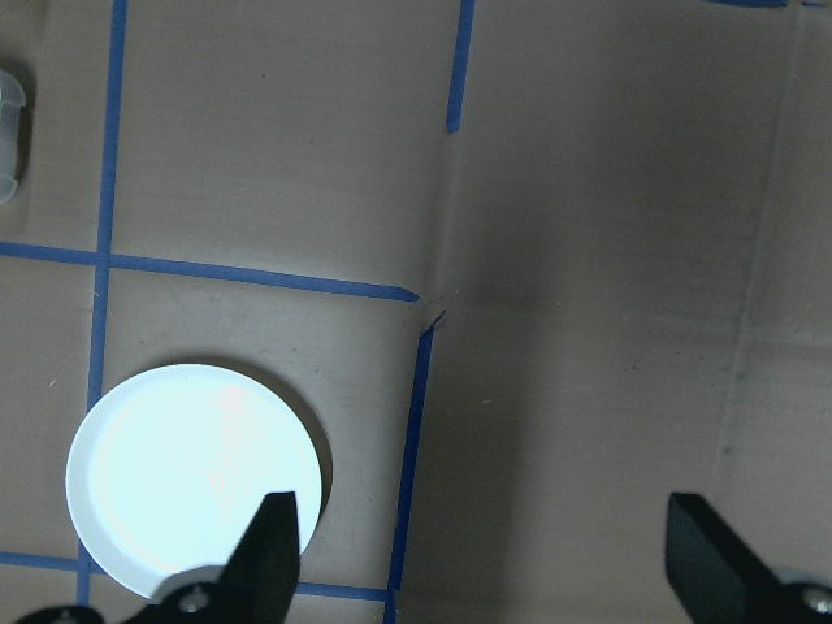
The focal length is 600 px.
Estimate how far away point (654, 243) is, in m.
0.438
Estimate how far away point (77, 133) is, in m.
0.422
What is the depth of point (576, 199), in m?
0.434
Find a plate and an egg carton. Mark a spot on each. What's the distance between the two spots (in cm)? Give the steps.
Plate: pixel (196, 481), depth ≈ 44.8 cm
Egg carton: pixel (8, 137), depth ≈ 41.7 cm
Offset in the image plane ≈ 27.6 cm
Depth offset = 44.8 − 41.7 = 3.1 cm
Straight-line distance = √(offset in the image plane² + depth offset²) = √(27.6² + 3.1²) = 27.8 cm
